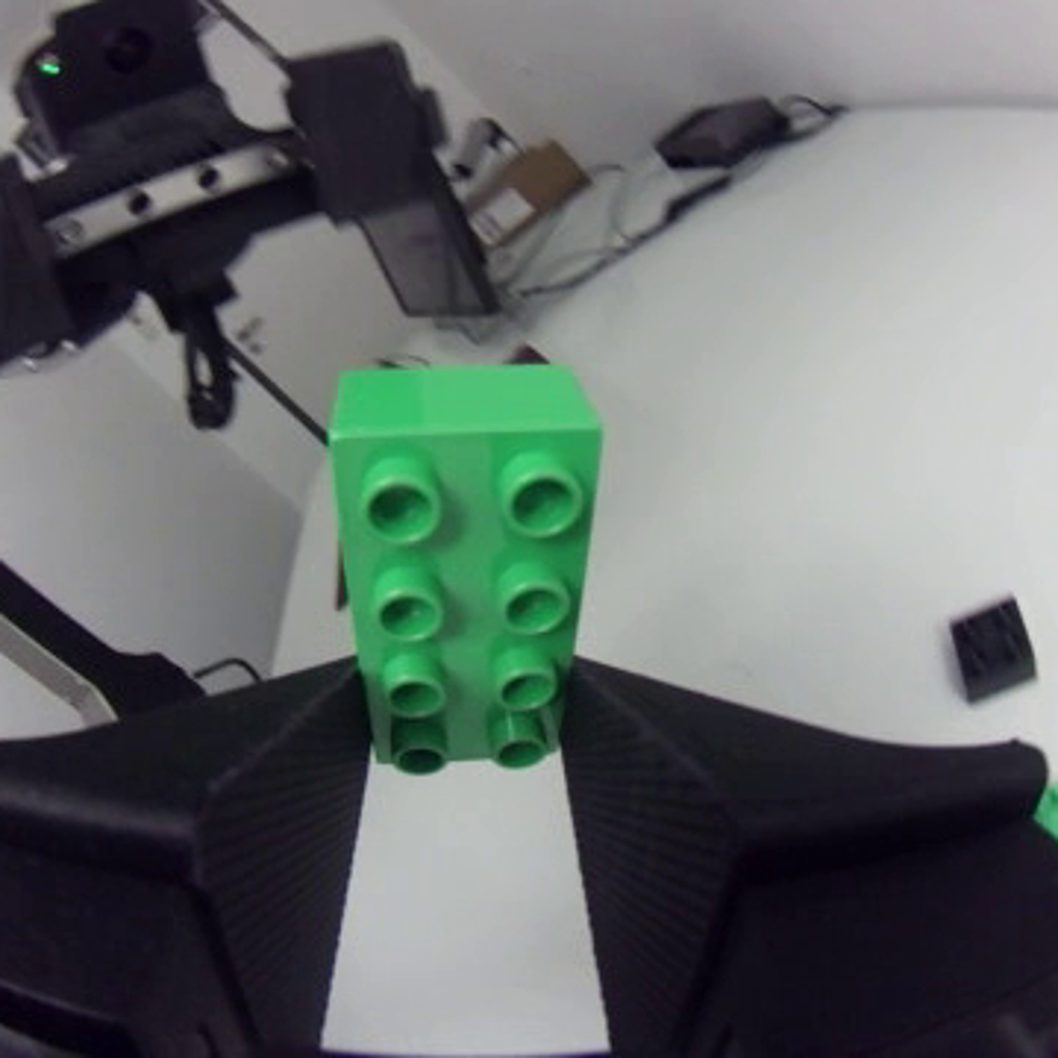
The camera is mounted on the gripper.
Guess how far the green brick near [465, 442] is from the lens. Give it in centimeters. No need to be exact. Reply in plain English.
I'd estimate 7 cm.

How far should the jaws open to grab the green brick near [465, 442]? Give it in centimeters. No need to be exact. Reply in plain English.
I'd put it at 3 cm.

